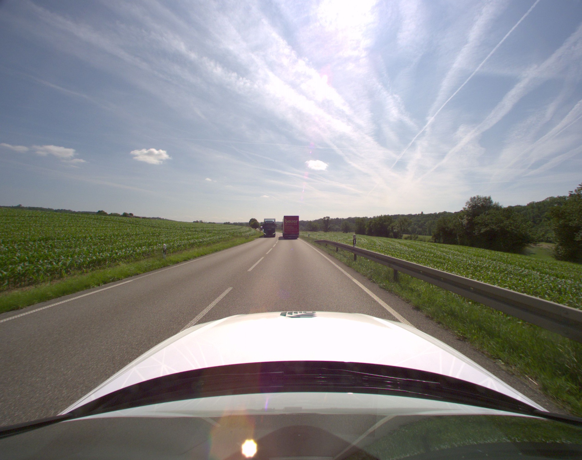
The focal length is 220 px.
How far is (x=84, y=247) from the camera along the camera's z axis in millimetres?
15275

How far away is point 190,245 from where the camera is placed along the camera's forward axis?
75.5 feet

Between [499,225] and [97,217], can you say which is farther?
[97,217]

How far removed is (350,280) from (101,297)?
6373 mm

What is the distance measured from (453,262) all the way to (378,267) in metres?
15.4

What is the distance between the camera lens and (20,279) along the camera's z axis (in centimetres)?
887

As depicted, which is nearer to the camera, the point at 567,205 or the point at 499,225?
the point at 567,205

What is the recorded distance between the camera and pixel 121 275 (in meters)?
7.31

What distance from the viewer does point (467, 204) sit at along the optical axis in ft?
174

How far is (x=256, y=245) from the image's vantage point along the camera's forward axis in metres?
22.7

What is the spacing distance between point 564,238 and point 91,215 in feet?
295

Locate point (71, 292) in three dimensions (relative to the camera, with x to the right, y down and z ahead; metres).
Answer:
(-5.77, 1.62, 5.62)

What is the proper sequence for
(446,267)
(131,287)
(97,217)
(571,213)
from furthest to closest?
(97,217), (571,213), (446,267), (131,287)

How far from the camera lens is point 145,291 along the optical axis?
5.68m

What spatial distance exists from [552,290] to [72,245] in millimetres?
29632

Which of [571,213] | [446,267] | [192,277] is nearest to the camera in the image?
[192,277]

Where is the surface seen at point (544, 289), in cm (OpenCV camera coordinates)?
(1233, 296, 1078)

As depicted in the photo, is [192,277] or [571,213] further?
[571,213]

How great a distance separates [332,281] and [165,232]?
33274mm

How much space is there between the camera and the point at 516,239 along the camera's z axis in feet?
129

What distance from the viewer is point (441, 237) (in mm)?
77752

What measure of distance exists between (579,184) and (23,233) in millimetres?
56689

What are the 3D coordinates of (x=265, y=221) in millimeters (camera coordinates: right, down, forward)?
(-6457, -1593, 47803)
